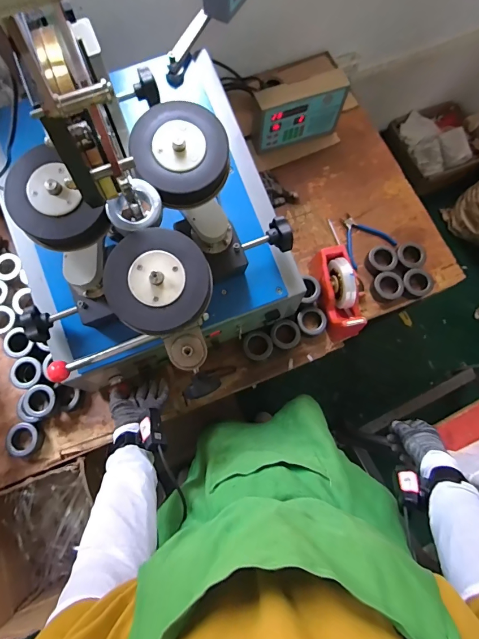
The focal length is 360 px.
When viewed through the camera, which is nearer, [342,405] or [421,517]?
[421,517]

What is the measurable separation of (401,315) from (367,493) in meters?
1.235

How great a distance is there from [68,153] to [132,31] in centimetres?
63.2

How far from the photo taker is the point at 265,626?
0.230 m

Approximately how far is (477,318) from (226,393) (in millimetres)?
1259

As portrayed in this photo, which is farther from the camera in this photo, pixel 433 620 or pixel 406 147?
pixel 406 147

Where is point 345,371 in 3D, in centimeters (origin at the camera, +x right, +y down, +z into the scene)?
(43.2, 21.3, 151.0)

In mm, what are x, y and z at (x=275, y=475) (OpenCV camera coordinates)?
(47, 208, 487)

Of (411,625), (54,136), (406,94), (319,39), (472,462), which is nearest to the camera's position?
(411,625)

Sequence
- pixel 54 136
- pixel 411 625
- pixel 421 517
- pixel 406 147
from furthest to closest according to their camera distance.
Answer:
pixel 406 147 > pixel 421 517 > pixel 54 136 > pixel 411 625

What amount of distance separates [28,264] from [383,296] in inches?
30.15

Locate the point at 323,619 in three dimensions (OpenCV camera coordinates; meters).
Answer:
(0.051, 0.185, 0.229)

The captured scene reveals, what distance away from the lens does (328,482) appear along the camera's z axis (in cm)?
48.9

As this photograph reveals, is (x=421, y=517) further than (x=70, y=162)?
Yes

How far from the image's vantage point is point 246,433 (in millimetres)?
815

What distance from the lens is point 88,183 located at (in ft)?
1.235

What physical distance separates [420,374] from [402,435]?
1.009m

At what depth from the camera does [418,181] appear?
1542 millimetres

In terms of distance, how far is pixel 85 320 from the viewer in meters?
0.580

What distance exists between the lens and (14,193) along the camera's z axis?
0.437 meters

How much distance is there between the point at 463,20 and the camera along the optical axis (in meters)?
1.146

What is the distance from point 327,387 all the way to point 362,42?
1.201 m

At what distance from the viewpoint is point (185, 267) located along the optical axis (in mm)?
450
